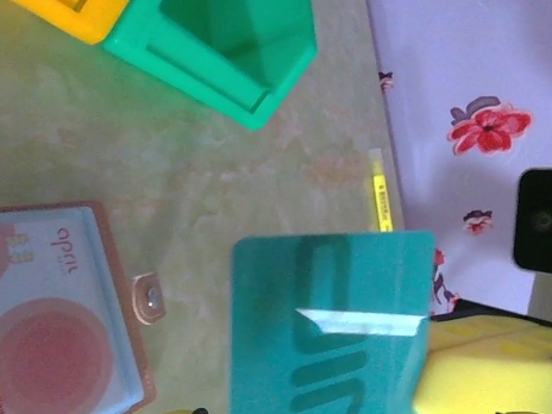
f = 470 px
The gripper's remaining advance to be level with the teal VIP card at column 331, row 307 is 9 mm.
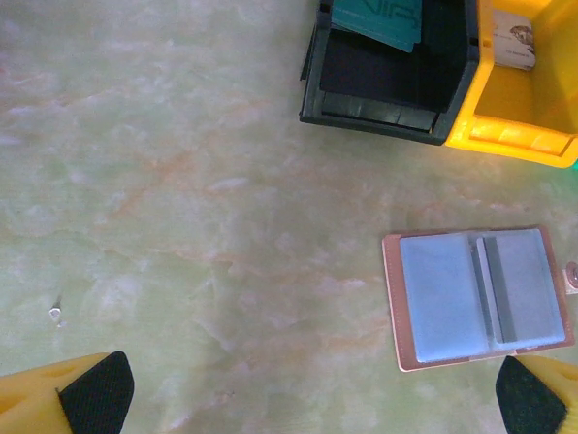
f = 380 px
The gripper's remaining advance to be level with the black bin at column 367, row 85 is 288 mm.
